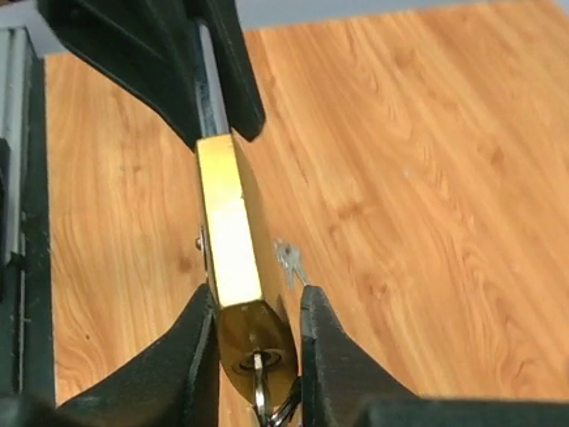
Q: How far into the scene is the spot at pixel 51,63, counting from the camera?
Options: 1069 millimeters | 675 millimeters
A: 675 millimeters
Q: Less than 58 millimeters between the lens and the spot at pixel 202,393?
Options: No | Yes
A: No
Q: Find the depth of the spot at pixel 229,62.
Options: 1282 millimeters | 361 millimeters | 192 millimeters | 680 millimeters
A: 192 millimeters
